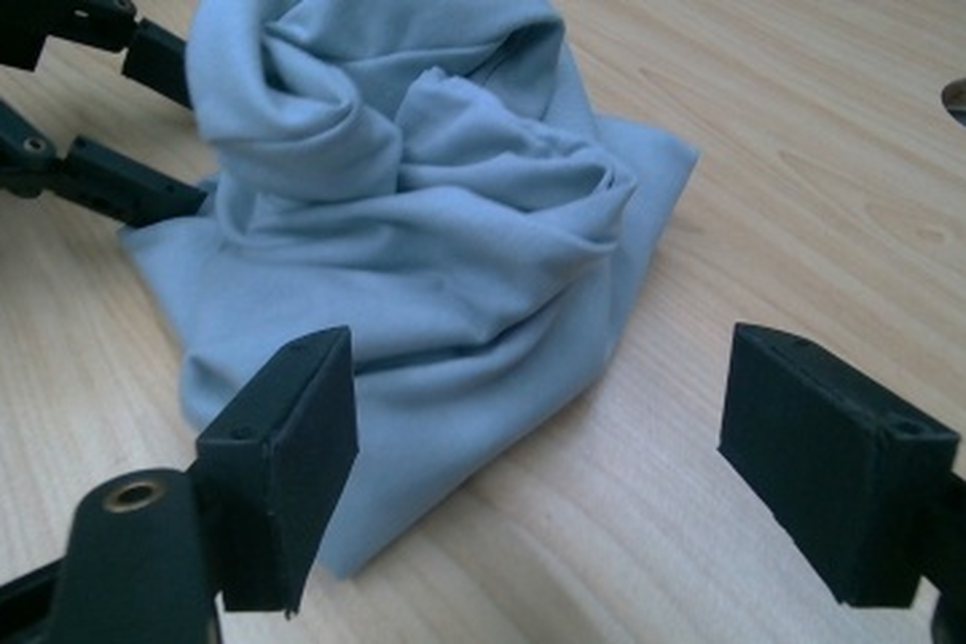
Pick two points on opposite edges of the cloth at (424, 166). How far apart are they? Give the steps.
Physical size ≈ 12.8 cm
Endpoints: (183, 390), (563, 39)
Apparent size = √((563 − 183)² + (390 − 39)²) = 517 px
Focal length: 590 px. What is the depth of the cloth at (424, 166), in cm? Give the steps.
Distance = focal length × physical size / apparent size = 590 × 12.8 / 517 = 14.6 cm
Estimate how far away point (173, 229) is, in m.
0.19
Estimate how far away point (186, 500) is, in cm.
6.1
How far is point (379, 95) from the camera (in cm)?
14.5
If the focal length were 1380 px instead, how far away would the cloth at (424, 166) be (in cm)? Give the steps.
Distance = focal length × physical size / apparent size = 1380 × 12.8 / 517 = 34.2 cm
